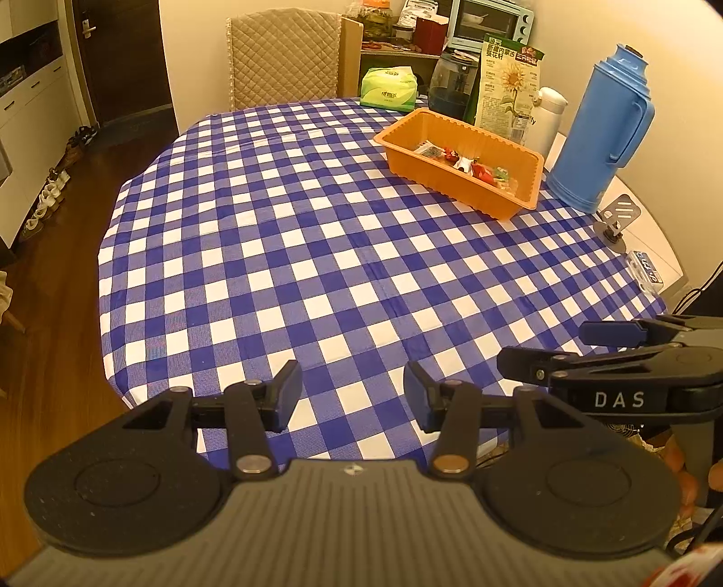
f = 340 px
Is the point at column 143, row 142 or the point at column 193, row 165 the nearer one? Answer: the point at column 193, row 165
Which is nearer in depth, the point at column 510, row 177 or the point at column 215, row 110? Answer: the point at column 510, row 177
How far does the camera sit from the point at column 550, row 263? Answer: around 45.4cm
depth of the point at column 119, row 61 Answer: around 190.4cm
